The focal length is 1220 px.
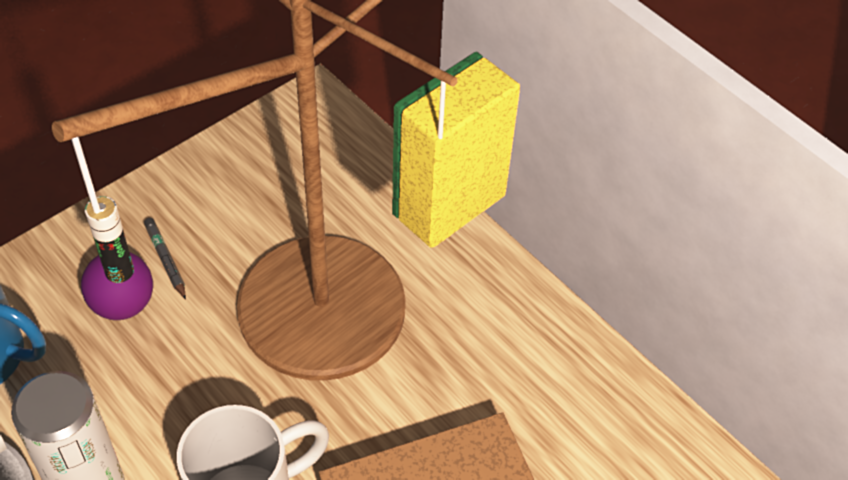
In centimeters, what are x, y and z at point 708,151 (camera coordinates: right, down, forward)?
(24.8, -7.7, 106.5)

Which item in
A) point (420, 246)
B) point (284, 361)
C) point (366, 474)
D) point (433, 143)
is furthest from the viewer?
point (420, 246)

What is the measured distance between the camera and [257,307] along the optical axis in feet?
3.256

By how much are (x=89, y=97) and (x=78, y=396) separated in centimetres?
147.4

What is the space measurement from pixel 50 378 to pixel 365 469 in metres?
0.228

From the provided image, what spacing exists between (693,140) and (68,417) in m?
0.581

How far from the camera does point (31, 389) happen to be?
80.6 centimetres

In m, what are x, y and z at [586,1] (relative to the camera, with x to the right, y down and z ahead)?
(0.144, -0.212, 1.088)

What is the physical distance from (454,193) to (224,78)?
156 millimetres

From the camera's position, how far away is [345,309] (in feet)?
3.260

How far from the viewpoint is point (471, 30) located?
4.137ft

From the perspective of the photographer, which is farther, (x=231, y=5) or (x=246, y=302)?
(x=231, y=5)

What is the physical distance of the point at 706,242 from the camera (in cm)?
113.7

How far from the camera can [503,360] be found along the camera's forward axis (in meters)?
0.985

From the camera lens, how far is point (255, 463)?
0.916m

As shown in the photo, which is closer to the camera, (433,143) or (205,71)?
(433,143)

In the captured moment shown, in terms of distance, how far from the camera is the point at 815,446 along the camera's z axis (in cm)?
117.4
